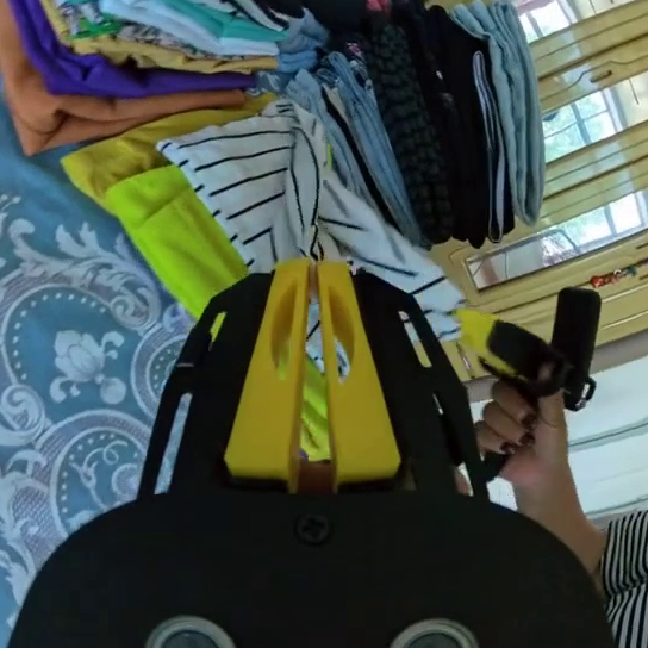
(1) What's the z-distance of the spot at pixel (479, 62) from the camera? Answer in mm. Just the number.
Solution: 411
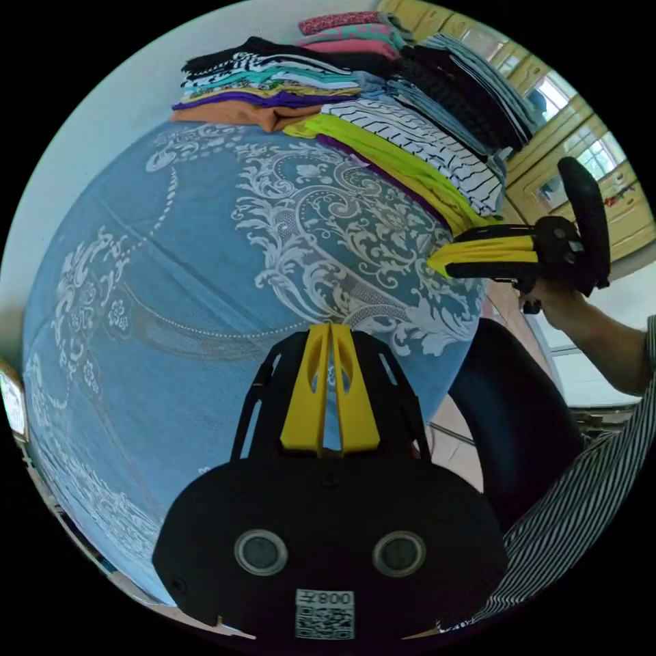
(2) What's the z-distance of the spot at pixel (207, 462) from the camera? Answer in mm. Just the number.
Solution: 173
